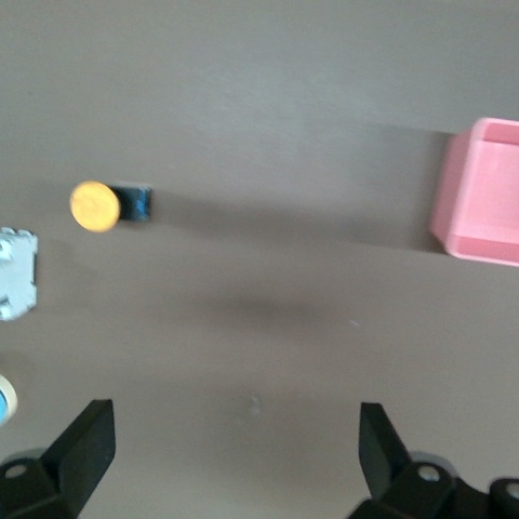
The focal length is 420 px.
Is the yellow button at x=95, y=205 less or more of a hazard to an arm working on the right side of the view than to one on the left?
Less

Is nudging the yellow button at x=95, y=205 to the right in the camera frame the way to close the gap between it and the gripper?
Yes

